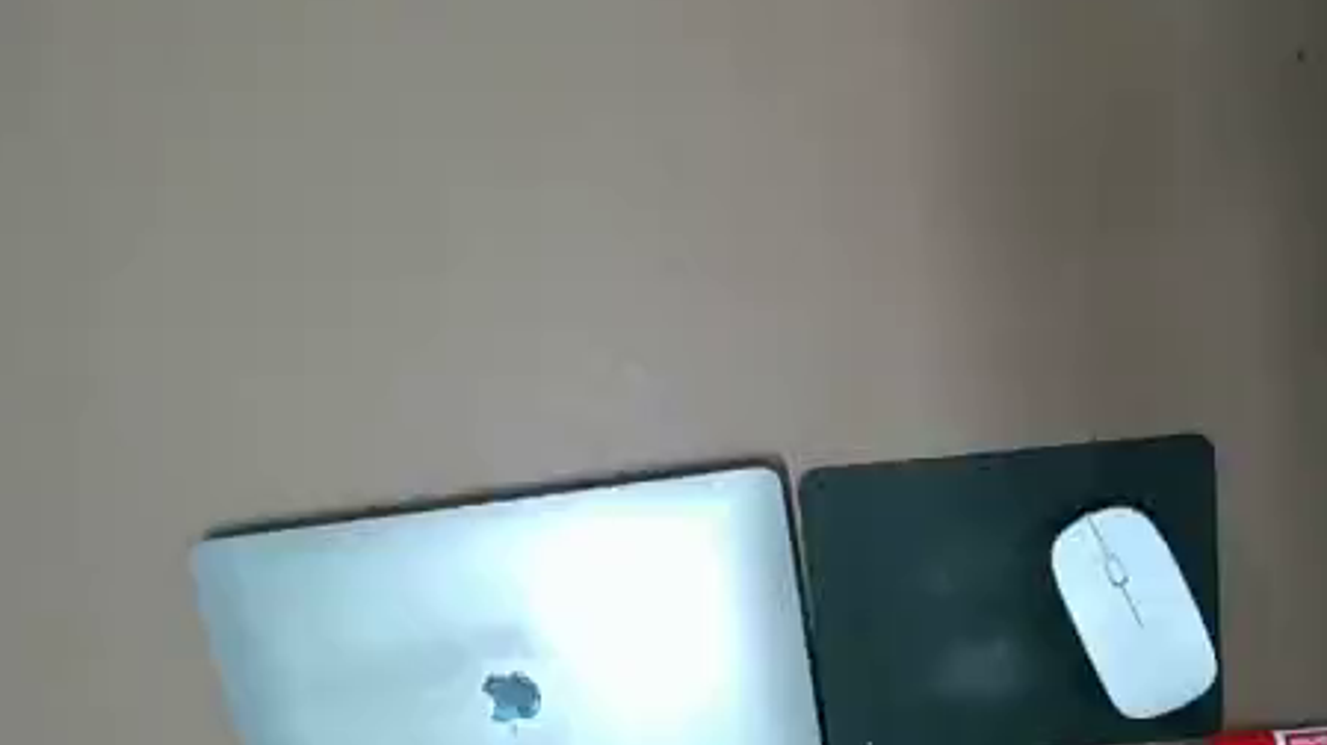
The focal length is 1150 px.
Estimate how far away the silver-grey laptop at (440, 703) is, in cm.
60.2
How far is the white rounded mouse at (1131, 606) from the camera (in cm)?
59.9
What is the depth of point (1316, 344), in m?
0.56
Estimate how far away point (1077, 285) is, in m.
0.56
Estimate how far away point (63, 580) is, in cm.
59.0
